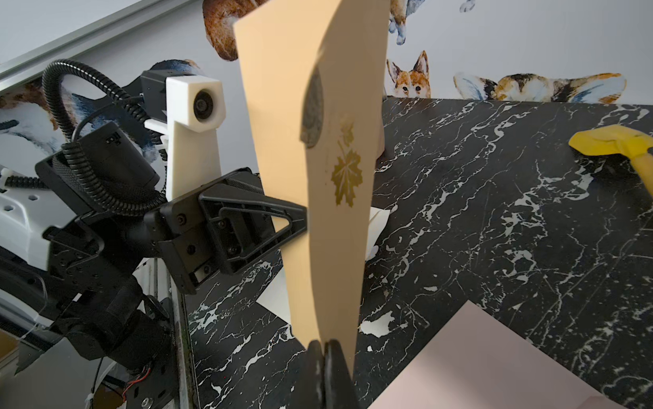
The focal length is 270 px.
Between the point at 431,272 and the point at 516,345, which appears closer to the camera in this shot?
the point at 516,345

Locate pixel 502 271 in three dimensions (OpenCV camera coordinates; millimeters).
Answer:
(192, 68, 292)

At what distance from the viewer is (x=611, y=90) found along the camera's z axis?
0.424 m

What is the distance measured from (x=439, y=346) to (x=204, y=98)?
289 mm

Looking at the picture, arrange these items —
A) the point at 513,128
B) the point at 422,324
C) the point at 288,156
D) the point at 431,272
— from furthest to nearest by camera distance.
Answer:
the point at 513,128 → the point at 431,272 → the point at 422,324 → the point at 288,156

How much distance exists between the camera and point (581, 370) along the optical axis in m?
0.212

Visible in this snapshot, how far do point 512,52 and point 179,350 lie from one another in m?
0.752

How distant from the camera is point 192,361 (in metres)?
0.380

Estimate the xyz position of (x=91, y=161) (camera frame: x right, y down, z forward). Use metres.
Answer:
(-0.177, -0.031, 0.200)

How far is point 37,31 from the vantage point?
45.5 cm

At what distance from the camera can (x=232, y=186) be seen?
19.6 centimetres

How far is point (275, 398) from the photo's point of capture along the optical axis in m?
0.294

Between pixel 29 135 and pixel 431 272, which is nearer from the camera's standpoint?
pixel 431 272

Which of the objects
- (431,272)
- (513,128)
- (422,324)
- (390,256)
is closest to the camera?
(422,324)

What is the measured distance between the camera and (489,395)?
0.729 ft

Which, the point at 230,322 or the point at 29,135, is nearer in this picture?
the point at 230,322

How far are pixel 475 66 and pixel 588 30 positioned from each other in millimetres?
183

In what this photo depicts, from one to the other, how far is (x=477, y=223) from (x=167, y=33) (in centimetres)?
66.1

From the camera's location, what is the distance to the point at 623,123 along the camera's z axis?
372 millimetres

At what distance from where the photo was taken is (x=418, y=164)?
0.493 m

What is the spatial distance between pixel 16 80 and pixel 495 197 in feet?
2.566

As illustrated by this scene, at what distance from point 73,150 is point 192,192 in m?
0.090

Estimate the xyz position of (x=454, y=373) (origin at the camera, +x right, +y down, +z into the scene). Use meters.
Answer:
(0.117, 0.142, 0.243)
